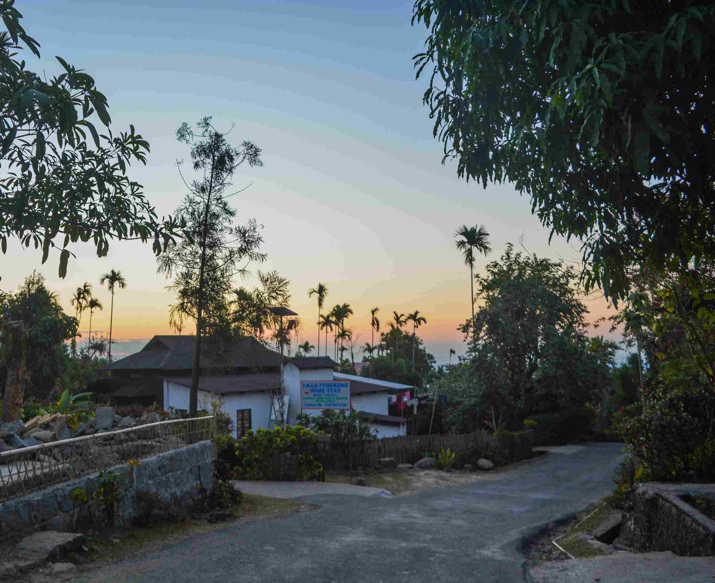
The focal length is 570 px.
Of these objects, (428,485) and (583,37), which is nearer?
(583,37)

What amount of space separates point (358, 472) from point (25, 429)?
416 inches

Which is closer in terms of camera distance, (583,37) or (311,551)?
(583,37)

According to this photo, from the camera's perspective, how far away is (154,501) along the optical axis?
32.0 ft

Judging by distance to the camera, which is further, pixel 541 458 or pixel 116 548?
pixel 541 458

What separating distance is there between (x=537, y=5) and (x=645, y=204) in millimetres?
3084

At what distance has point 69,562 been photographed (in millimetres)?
7164

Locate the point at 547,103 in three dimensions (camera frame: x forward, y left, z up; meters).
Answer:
(7.87, -2.62, 2.59)

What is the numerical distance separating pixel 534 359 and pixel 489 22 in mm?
27641

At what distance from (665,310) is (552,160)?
4158mm

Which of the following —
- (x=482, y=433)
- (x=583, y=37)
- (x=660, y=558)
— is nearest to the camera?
(x=583, y=37)

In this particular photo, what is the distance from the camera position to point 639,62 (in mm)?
5906

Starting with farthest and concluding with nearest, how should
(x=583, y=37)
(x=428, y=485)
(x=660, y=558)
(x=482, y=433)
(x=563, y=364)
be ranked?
(x=563, y=364) > (x=482, y=433) > (x=428, y=485) > (x=660, y=558) > (x=583, y=37)

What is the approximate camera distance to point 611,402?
3697cm

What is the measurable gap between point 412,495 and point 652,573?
950 cm

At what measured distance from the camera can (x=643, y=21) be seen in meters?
7.03

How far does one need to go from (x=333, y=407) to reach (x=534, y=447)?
15613mm

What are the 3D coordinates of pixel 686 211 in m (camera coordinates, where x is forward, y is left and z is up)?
(8.05, -4.63, 1.13)

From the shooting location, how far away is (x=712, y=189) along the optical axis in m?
7.74

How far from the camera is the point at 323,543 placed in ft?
30.0

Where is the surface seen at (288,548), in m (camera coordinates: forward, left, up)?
(8.78, 1.06, -3.95)

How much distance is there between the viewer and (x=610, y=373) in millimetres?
33969

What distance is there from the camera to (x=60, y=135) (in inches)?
175
